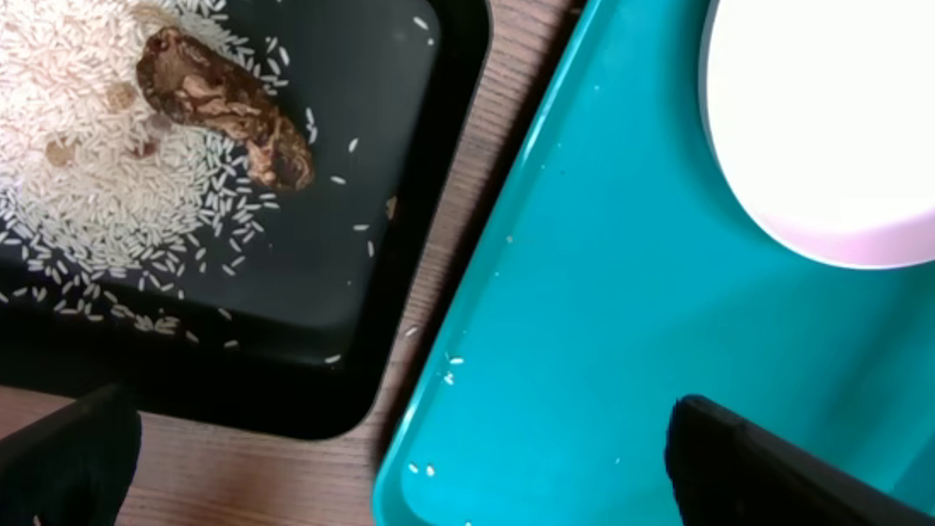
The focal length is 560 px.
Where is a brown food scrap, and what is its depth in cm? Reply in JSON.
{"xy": [227, 101], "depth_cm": 19.0}
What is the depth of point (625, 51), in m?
0.222
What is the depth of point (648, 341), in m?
0.265
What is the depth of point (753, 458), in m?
0.073
